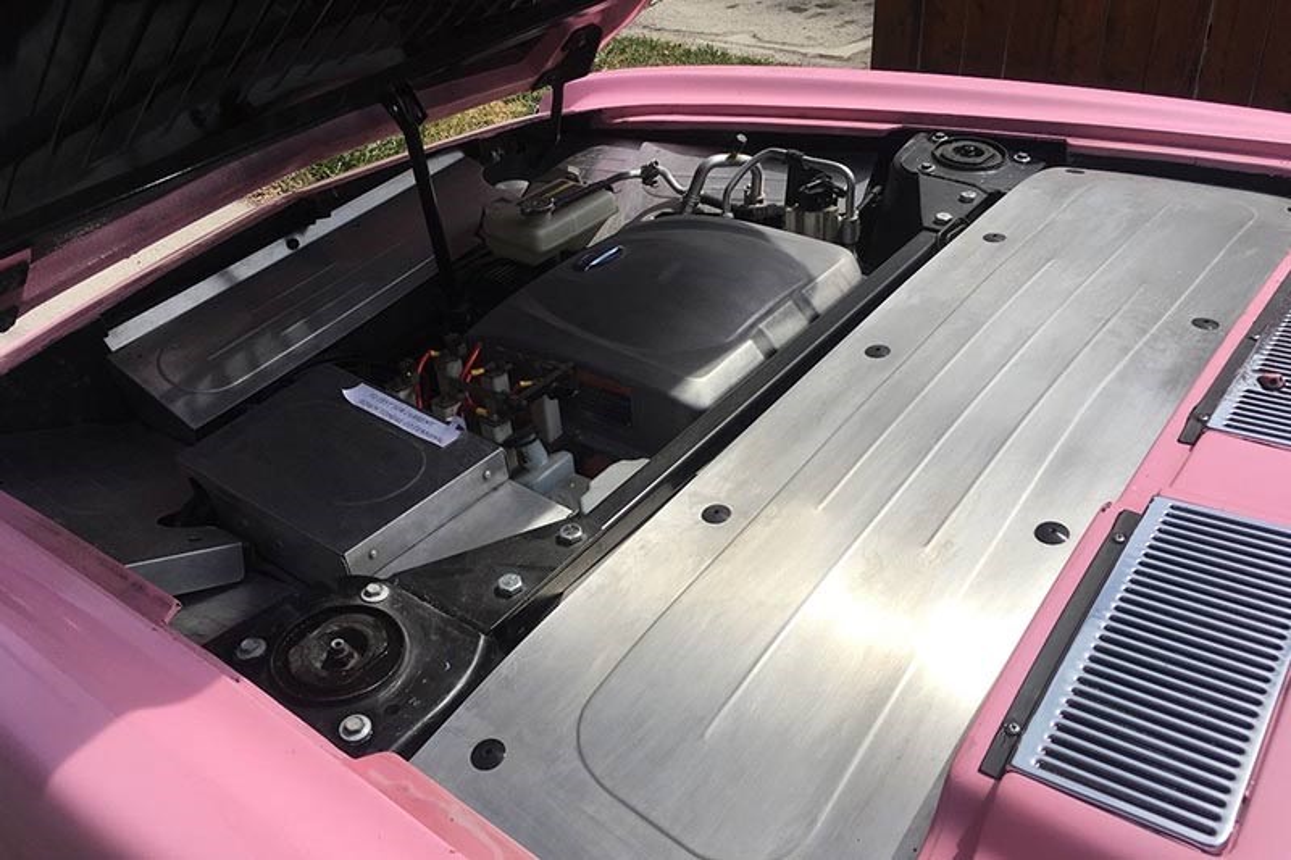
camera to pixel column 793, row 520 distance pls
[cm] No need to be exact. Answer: 209 centimetres
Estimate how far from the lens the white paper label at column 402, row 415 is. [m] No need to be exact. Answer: 2.31 metres
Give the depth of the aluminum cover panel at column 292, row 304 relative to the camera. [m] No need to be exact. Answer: 2.67 metres
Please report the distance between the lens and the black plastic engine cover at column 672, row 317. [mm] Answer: 2441 millimetres
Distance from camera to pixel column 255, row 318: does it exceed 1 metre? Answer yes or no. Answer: yes
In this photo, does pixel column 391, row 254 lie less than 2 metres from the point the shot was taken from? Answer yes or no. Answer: no
